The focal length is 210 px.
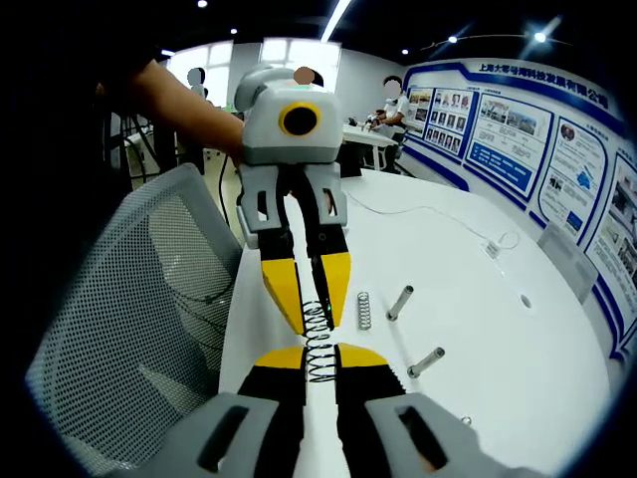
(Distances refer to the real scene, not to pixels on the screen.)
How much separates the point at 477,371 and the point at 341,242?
0.27m

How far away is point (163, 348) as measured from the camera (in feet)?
0.54

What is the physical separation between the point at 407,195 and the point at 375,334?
53.1 centimetres

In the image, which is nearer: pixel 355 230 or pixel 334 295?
pixel 334 295

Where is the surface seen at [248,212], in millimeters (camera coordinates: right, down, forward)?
(-52, -25, 142)

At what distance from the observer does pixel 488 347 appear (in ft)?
0.73

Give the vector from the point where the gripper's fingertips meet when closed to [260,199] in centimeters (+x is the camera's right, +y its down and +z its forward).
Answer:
(-5.0, -9.7, 2.3)

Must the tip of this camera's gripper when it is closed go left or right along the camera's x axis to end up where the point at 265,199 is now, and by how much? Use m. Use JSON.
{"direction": "left", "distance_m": 0.046}

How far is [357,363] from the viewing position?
0.08 metres

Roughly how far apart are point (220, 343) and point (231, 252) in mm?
145

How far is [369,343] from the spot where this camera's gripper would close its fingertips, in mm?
127

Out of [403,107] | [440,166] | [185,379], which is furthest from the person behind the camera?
[440,166]

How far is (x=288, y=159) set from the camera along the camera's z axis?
152mm

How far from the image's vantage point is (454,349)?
0.734ft

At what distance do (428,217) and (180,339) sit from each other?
0.61 metres

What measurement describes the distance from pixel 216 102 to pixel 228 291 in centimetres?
495.8

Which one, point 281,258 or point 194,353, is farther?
point 194,353

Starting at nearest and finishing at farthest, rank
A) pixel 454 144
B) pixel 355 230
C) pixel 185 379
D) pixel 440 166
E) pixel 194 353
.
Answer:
pixel 185 379 → pixel 194 353 → pixel 355 230 → pixel 454 144 → pixel 440 166

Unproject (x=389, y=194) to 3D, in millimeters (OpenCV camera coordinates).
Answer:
(209, -164, 616)

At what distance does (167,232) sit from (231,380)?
0.613ft

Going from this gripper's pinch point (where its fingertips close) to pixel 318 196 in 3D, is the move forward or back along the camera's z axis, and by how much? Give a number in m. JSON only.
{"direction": "forward", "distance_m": 0.033}

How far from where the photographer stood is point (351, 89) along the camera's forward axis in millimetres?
3537

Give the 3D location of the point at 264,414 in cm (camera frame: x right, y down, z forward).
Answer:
(-1.7, 4.9, 4.5)

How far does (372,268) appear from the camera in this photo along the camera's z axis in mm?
338

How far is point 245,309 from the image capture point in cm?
24.4

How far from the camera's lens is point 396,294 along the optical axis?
298 millimetres

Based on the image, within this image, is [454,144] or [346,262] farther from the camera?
[454,144]
